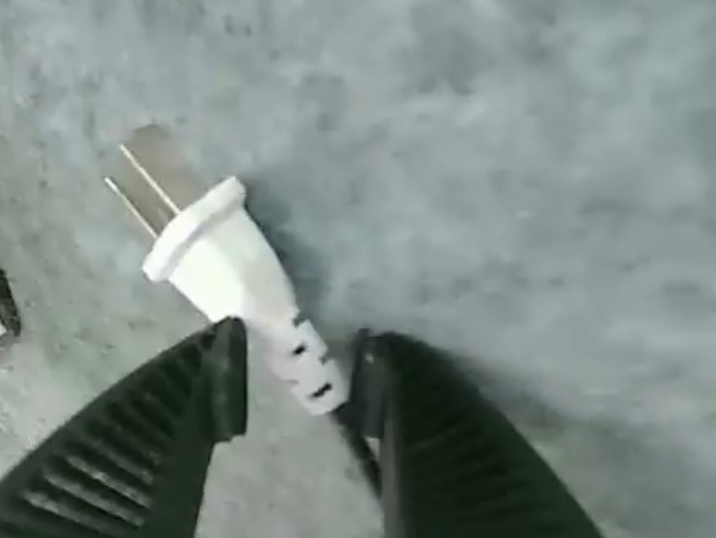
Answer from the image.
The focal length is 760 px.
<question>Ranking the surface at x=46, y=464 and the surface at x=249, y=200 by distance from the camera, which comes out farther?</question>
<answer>The surface at x=249, y=200</answer>
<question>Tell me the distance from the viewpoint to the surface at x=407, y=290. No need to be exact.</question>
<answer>Approximately 11cm</answer>
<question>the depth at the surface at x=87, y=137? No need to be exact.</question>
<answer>Approximately 14cm</answer>
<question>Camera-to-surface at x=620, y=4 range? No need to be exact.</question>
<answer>Approximately 7cm</answer>
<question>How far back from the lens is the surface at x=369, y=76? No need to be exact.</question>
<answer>Approximately 10cm</answer>
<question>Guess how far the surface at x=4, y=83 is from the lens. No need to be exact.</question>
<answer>Approximately 15cm</answer>
